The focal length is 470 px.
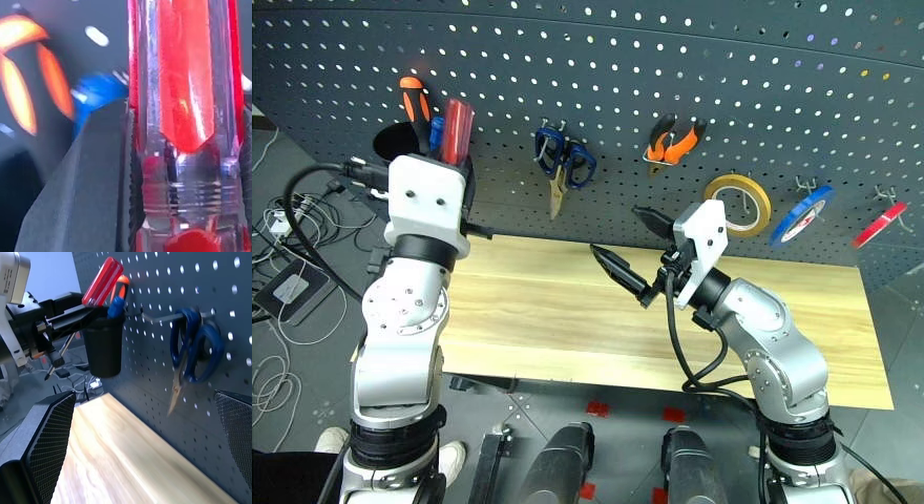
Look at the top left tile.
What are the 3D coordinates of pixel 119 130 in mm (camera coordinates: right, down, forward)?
(-1, 1, 84)

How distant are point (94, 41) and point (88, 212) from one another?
138 mm

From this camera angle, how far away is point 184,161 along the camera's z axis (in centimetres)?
8.8

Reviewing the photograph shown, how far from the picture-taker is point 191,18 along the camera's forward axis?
0.09 m

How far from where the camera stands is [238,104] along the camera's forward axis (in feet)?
0.30

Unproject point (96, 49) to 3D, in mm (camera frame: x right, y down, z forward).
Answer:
(-12, -32, 198)

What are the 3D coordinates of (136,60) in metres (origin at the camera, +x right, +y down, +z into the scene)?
(0.002, -0.013, 0.096)

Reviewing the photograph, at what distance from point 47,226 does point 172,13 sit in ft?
0.15

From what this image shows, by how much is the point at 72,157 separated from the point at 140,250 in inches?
1.00

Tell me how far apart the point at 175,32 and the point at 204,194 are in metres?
0.03

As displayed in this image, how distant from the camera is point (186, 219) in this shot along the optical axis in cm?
8.8

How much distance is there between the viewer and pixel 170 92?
90 mm

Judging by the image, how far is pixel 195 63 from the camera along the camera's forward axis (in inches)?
3.53

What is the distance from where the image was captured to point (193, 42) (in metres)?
0.09

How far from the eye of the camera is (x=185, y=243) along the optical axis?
0.09 meters

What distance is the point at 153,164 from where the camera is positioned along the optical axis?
9.1 cm
